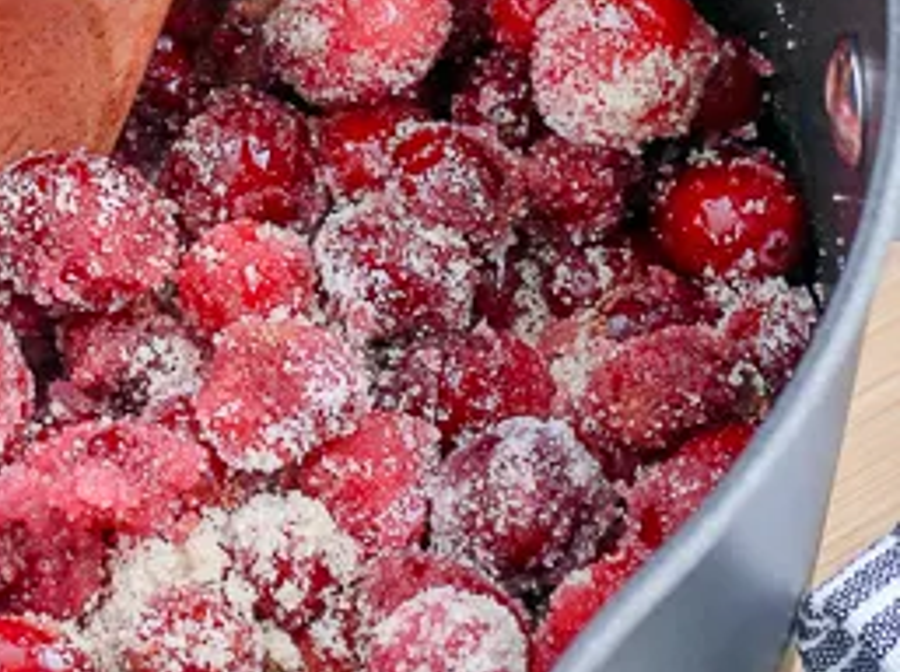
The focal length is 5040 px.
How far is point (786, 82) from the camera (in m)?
0.50
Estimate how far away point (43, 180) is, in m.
0.49
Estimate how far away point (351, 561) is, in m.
0.48
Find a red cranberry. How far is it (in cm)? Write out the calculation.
Location: (358, 29)
Opposite edges: (271, 57), (446, 1)
Size in pixels = sqrt((446 - 271)**2 + (57 - 1)**2) = 184 px
True size ~ 1.9 cm
Distance = focal length * true size / size in pixels = 5040 * 1.9 / 184 = 52.0 cm
